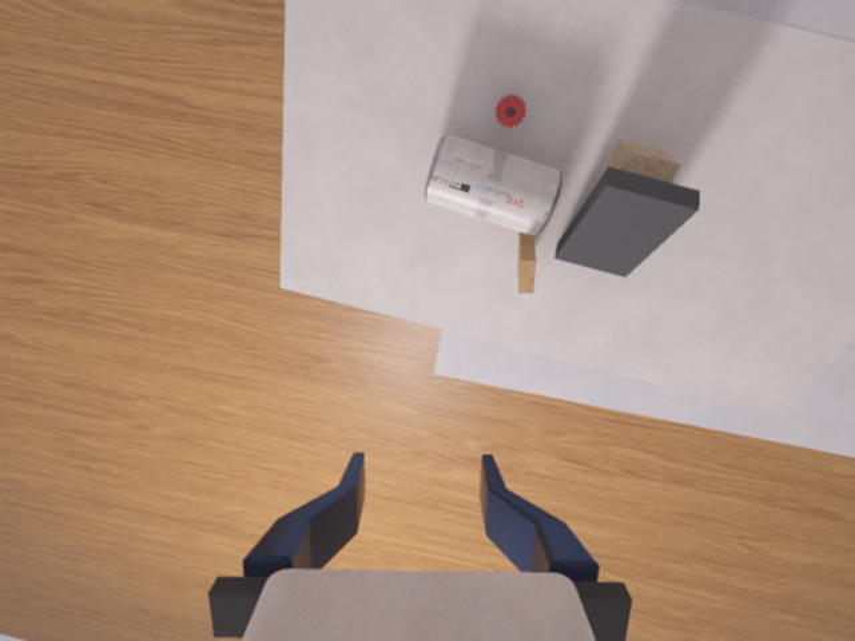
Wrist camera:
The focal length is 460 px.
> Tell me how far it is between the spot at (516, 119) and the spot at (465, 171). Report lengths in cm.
7.3 cm.
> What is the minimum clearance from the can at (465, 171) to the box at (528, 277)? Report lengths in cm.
0.6 cm.
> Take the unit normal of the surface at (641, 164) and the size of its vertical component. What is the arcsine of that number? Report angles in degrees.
90 deg.
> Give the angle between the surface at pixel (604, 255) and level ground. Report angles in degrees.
34 deg.
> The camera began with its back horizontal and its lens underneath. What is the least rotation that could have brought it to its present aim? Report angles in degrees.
34 deg.
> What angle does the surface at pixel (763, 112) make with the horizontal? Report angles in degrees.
0 deg.
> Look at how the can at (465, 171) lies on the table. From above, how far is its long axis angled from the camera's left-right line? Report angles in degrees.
15 deg.
